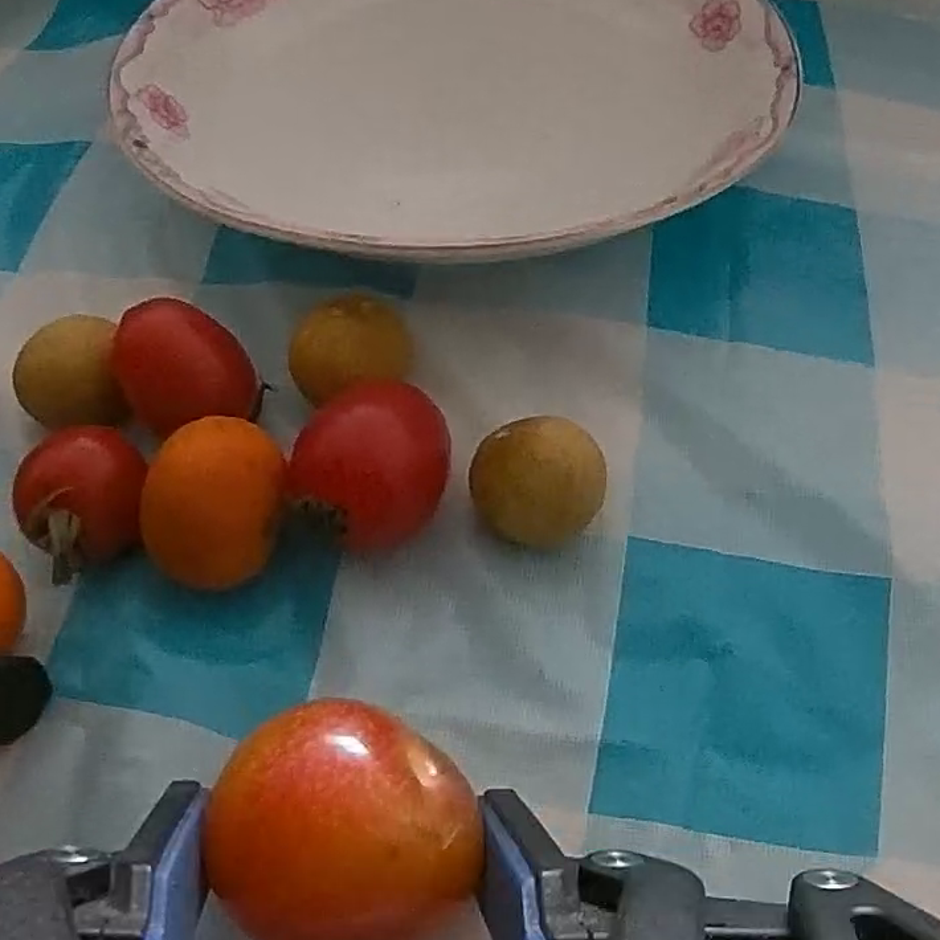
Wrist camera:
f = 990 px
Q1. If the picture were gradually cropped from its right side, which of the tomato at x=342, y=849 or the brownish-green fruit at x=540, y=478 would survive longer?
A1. The tomato

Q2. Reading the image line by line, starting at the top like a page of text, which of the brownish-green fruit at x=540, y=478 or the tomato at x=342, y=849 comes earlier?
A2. The brownish-green fruit

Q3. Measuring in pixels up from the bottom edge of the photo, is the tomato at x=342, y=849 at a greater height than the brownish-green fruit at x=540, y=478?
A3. No

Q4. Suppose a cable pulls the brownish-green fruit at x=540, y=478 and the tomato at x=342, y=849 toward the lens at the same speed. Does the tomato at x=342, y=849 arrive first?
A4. Yes

